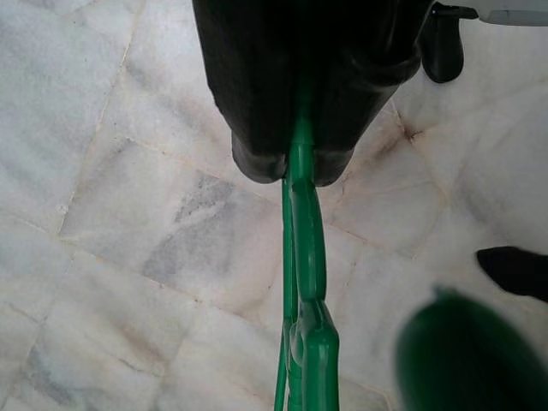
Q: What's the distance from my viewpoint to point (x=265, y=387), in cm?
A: 71.0 cm.
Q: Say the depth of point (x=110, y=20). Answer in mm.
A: 608 mm.
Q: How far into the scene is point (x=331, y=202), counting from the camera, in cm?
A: 64.6 cm.
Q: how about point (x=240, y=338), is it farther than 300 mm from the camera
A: Yes.
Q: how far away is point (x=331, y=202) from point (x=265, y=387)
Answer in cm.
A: 41.0 cm.
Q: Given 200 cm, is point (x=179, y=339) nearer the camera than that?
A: Yes.
